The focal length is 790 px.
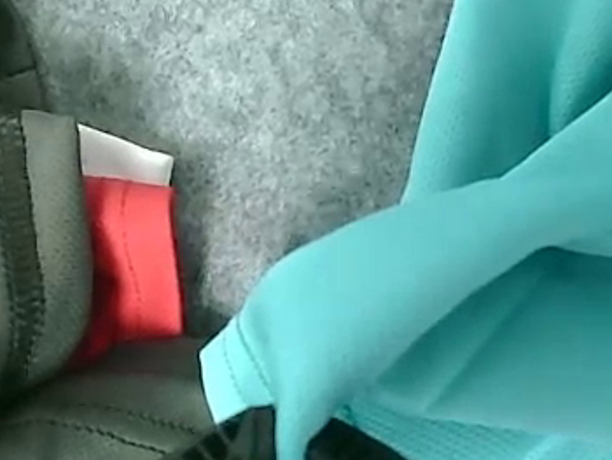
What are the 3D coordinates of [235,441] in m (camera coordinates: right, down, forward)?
(-0.011, 0.032, 0.118)

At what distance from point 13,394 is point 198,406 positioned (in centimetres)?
3.9

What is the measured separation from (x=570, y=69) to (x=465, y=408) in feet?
0.231

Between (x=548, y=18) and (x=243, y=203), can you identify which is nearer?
(x=548, y=18)

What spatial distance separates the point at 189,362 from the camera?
0.186m

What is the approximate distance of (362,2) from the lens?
0.188 m

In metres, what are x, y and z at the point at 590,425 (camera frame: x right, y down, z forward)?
(0.052, 0.036, 0.141)

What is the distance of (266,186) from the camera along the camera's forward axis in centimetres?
19.7

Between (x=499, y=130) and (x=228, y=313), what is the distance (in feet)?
0.272

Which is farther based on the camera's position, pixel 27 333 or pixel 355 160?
pixel 355 160

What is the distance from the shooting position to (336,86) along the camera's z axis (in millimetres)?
190

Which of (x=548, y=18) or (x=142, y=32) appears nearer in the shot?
(x=548, y=18)

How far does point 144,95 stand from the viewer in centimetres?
20.8

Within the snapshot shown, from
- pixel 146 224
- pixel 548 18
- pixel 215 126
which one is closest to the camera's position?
pixel 548 18

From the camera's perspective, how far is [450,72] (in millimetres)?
156

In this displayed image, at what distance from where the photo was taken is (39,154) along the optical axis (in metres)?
0.173

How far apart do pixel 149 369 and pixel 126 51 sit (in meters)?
0.084

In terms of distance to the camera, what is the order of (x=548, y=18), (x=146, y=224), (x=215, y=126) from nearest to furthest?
(x=548, y=18), (x=146, y=224), (x=215, y=126)

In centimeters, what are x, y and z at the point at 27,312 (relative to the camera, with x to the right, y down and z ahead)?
(-5.7, 1.7, 16.3)

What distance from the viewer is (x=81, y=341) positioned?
0.178m

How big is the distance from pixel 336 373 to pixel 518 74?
0.073 m

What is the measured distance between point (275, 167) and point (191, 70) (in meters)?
0.033

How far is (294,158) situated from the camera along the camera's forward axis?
0.194 metres
